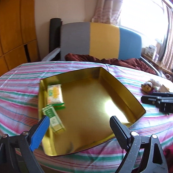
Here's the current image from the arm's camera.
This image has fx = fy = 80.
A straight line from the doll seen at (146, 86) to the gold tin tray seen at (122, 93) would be seventeen centimetres long.
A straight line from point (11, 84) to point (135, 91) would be sixty-eight centimetres long.
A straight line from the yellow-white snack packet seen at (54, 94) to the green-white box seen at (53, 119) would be ten centimetres long.
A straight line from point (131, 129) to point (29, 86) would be forty-five centimetres long.
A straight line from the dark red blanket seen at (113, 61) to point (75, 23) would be seventy-three centimetres long.
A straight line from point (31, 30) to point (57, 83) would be one hundred eighteen centimetres long.
